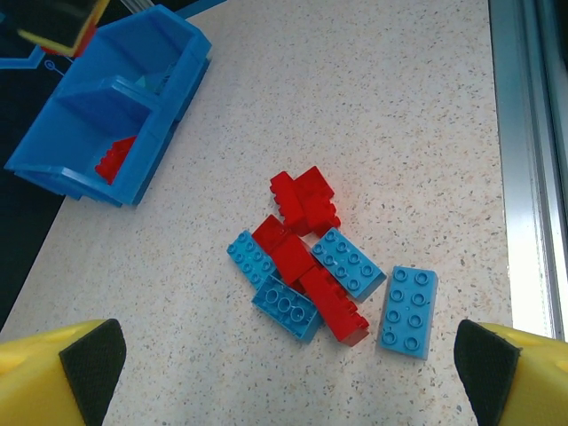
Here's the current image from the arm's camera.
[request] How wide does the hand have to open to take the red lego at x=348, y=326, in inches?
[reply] about 1.0 inches
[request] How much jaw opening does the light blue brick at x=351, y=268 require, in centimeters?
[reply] about 3.1 centimeters
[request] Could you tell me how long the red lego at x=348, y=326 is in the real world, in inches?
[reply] about 2.7 inches
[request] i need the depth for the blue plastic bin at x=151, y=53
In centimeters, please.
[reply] about 63.4 centimeters
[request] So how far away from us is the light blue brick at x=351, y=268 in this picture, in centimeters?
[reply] about 29.4 centimeters
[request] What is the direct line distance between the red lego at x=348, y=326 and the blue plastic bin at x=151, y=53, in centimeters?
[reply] about 60.7 centimeters
